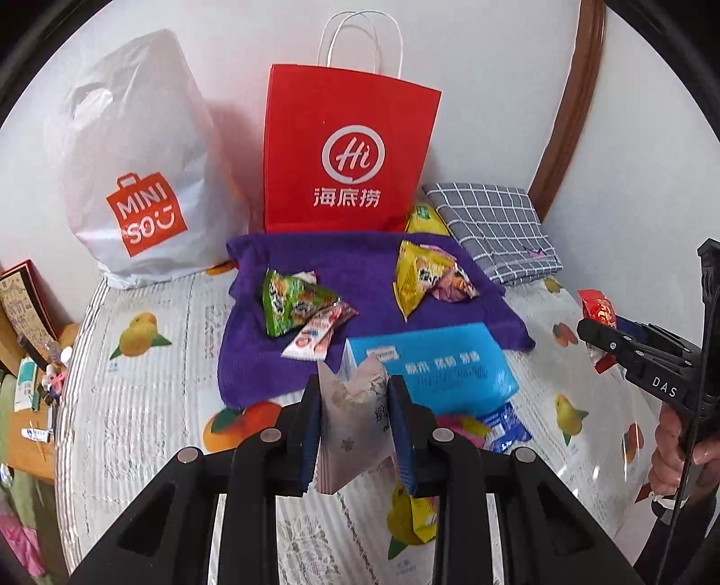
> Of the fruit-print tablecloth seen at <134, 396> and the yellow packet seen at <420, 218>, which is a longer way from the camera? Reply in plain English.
That would be the yellow packet.
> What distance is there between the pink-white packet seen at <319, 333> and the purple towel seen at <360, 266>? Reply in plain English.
Around 0.175 m.
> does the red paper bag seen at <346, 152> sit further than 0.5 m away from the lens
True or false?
False
